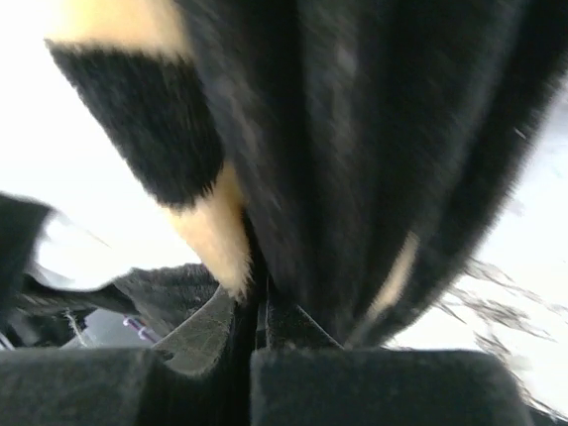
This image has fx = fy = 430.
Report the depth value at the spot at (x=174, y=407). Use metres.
Around 0.044 meters.
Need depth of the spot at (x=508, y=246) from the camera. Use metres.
Around 0.207 meters.
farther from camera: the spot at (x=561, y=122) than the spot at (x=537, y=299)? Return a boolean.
False
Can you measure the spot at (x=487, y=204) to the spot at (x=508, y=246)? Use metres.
Around 0.029 meters.
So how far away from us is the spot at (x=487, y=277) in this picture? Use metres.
Around 0.222 meters.
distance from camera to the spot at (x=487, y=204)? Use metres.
Around 0.194 meters.
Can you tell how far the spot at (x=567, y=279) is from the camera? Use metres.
Around 0.197 meters.
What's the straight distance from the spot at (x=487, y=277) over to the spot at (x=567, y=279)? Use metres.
Around 0.036 meters.
